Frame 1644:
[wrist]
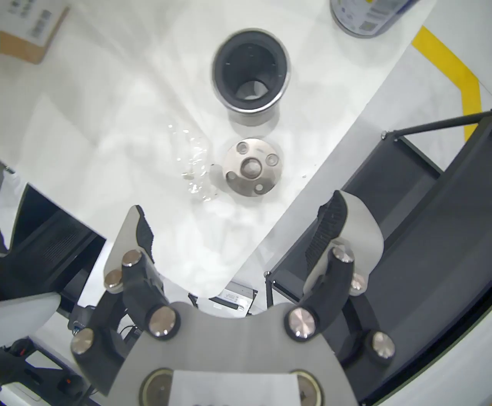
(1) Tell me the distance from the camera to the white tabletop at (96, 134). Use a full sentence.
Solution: From the lens, the white tabletop at (96, 134) is about 208 millimeters away.
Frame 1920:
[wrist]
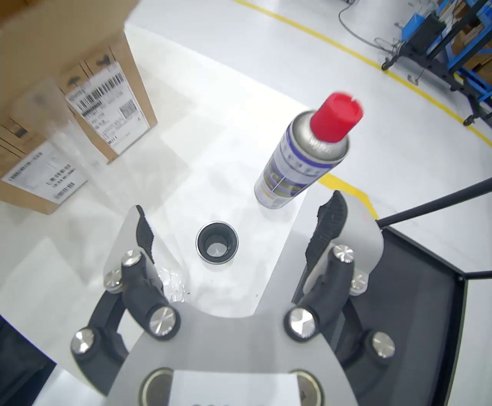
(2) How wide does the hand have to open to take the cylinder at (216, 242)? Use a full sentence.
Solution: The real width of the cylinder at (216, 242) is roughly 49 millimeters.
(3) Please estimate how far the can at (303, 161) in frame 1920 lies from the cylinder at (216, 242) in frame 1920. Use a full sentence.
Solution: The real-world distance between the can at (303, 161) in frame 1920 and the cylinder at (216, 242) in frame 1920 is approximately 181 millimeters.
